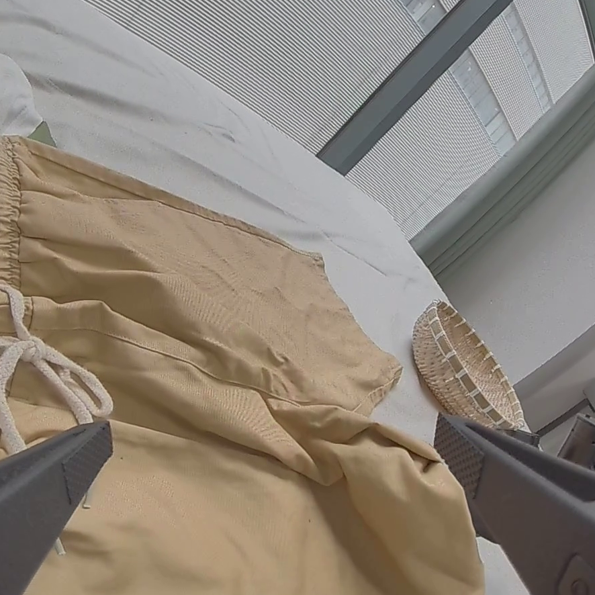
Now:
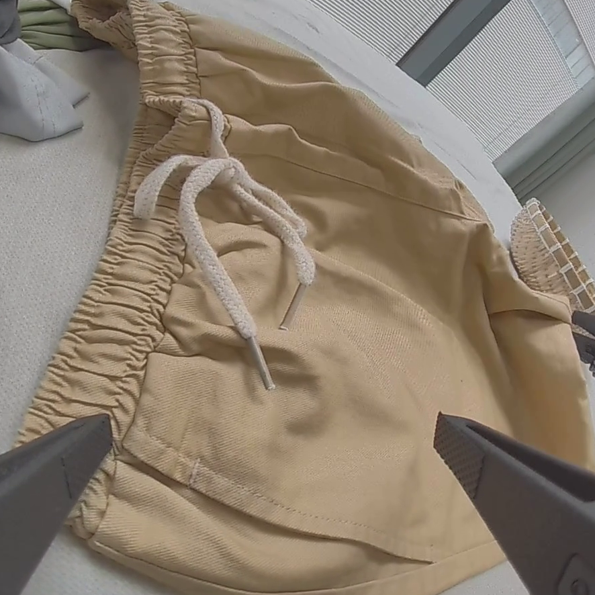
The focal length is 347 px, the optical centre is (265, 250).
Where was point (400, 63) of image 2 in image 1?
[324, 149]
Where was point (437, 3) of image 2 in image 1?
[356, 97]
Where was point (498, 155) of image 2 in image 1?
[417, 232]
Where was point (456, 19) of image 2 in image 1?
[374, 111]
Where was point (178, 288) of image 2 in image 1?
hidden
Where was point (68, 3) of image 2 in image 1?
out of view
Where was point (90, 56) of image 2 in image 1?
out of view
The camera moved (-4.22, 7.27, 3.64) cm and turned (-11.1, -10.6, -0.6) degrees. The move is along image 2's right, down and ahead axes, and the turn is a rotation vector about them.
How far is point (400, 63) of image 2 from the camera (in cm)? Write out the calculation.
Same point in image 1: (324, 149)
Lens distortion: too large to triangulate
Depth by eye ≈ 126.0 cm
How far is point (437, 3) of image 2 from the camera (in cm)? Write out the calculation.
Same point in image 1: (356, 97)
Lens distortion: too large to triangulate
Depth by eye ≈ 107.3 cm
